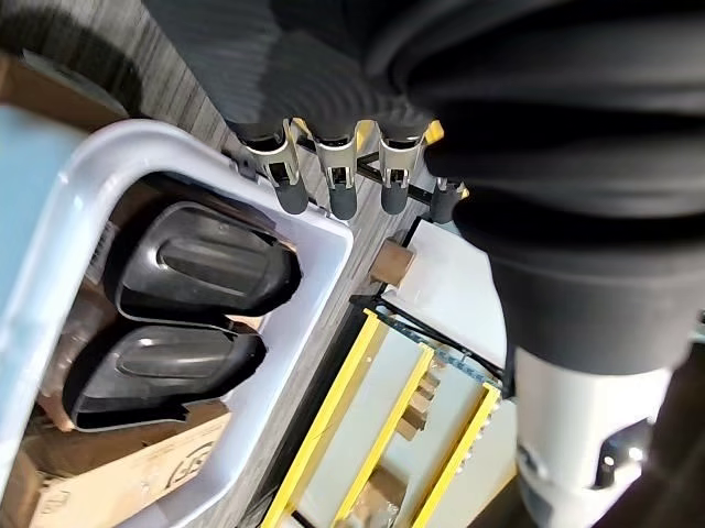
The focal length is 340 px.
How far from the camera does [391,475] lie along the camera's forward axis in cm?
147.7

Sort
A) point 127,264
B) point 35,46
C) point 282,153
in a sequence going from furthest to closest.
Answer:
point 35,46, point 127,264, point 282,153

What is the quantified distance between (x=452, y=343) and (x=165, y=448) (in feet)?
4.201

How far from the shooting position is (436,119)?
0.214 feet

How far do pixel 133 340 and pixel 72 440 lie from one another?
0.129 meters

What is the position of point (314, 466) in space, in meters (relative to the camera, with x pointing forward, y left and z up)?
(1.514, 0.198, -0.800)

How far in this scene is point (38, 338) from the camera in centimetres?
18.7

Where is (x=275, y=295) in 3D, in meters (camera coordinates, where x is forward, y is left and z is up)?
(0.480, 0.117, -0.016)

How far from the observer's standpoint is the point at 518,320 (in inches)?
2.57

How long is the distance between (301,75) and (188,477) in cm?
57.6

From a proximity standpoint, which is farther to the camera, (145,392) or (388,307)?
(388,307)

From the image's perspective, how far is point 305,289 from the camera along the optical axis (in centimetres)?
51.8

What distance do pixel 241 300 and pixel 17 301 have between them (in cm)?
25.9

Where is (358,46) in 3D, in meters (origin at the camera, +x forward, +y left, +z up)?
(0.062, 0.000, 0.043)

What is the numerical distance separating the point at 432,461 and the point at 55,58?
1.589 m

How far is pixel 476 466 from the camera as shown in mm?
1385

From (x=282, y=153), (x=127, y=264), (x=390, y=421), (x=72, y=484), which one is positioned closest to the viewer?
(x=282, y=153)

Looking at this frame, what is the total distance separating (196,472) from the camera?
1.647 feet

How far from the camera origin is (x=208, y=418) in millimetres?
466

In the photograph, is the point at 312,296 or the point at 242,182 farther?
the point at 312,296

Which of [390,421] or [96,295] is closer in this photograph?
[96,295]

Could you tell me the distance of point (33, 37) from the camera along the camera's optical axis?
1.375 ft

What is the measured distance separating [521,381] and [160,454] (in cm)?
47.6
